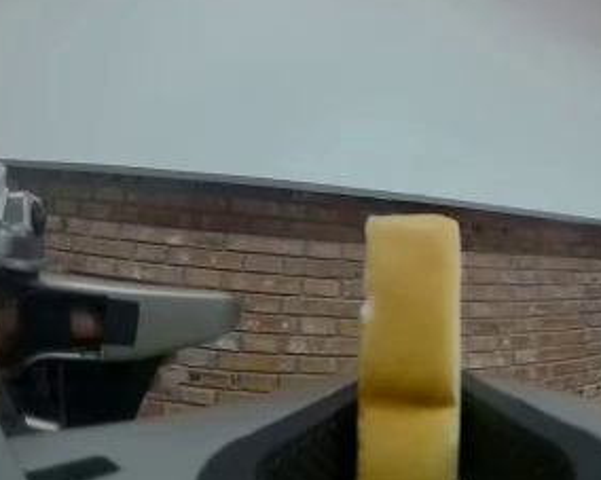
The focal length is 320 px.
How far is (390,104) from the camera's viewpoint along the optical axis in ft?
2.941

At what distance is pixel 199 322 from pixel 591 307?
4.479ft

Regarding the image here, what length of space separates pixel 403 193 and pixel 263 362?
2.091 feet

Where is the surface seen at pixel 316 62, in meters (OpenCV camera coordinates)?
(0.018, -0.542, 0.931)

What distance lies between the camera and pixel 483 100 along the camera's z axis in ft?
2.897

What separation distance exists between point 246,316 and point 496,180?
0.863 m

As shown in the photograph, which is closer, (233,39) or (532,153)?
(532,153)

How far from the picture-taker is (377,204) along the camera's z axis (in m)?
0.996

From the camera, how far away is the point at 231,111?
3.031ft

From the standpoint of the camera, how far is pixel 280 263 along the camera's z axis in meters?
0.996

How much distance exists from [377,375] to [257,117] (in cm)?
92.2

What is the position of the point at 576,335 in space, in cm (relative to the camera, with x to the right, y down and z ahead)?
(99.0, 39.5, 87.1)

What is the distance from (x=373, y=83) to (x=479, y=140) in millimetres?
384

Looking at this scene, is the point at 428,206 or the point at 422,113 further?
the point at 428,206

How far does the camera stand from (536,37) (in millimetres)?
917

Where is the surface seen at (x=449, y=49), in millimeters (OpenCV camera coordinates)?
(469, -675, 918)

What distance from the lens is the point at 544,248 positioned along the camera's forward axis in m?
0.928

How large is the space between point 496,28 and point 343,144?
81.9 centimetres

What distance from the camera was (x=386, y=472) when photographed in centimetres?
8.3

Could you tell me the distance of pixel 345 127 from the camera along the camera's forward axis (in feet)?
2.933
